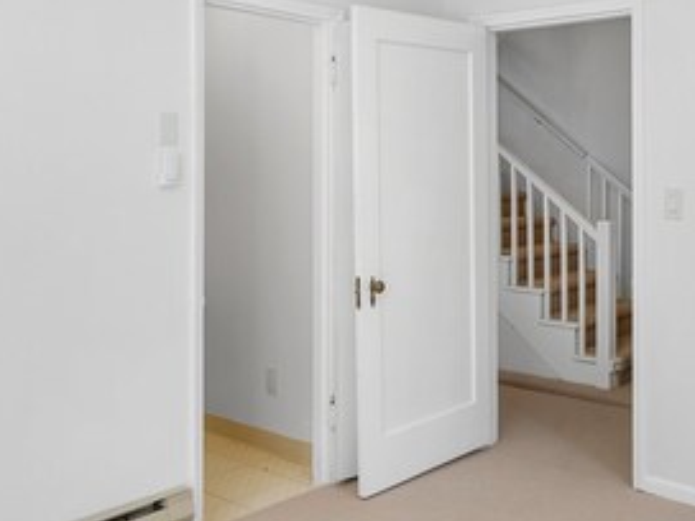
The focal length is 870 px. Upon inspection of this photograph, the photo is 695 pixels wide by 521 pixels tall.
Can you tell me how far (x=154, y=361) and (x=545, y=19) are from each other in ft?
7.04

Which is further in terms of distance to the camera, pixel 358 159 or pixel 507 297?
pixel 507 297

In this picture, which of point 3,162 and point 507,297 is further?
point 507,297

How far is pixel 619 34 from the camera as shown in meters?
5.93

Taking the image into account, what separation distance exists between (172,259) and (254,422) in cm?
144

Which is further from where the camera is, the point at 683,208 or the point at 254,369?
the point at 254,369

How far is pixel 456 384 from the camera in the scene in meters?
4.07

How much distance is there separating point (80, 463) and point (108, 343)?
1.28 feet

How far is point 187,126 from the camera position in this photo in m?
3.29

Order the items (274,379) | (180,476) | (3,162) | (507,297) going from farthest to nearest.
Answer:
(507,297) → (274,379) → (180,476) → (3,162)

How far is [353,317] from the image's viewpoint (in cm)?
393

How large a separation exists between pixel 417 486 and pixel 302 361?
79 cm

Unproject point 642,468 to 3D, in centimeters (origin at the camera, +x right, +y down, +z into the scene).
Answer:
(124, 88, 356)

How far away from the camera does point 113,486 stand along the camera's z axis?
3.23m

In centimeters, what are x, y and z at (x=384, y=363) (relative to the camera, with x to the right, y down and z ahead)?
(17, 43, 374)

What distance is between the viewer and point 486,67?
4.06m

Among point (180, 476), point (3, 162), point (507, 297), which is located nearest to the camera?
point (3, 162)

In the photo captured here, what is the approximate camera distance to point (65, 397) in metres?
3.08

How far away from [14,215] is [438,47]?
1855 mm

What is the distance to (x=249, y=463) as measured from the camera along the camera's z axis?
4270 millimetres

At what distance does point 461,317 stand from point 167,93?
1.66 metres

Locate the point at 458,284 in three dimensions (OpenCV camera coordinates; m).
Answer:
(0.52, 0.11, 4.03)

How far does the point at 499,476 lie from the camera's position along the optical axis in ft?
12.7
